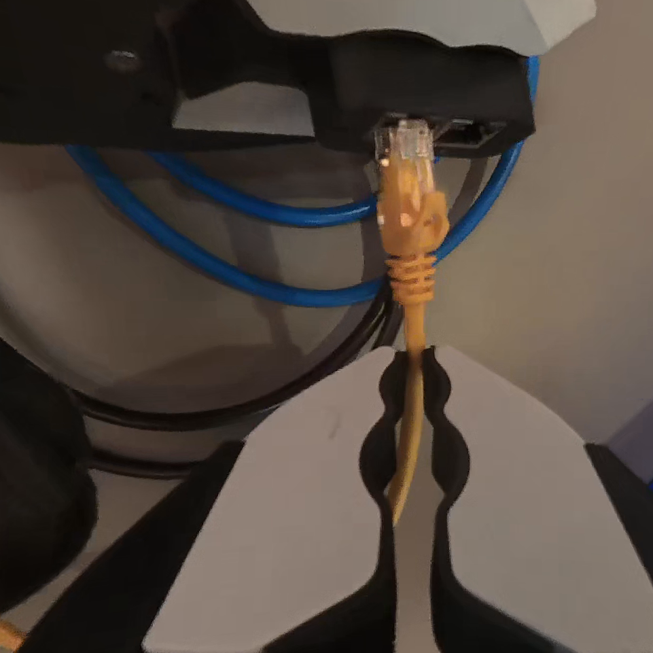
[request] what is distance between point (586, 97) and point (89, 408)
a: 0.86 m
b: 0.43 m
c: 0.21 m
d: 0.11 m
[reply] c
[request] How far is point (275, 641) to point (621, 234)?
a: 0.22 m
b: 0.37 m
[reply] a
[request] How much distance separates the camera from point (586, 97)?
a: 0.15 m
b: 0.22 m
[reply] b
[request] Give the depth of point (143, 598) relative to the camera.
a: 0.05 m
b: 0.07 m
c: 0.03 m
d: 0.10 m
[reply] b
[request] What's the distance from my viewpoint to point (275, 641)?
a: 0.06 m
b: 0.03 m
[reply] a
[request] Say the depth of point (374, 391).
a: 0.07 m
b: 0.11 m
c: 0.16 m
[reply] b
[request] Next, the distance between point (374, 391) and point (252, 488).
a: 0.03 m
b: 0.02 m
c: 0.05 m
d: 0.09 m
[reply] a
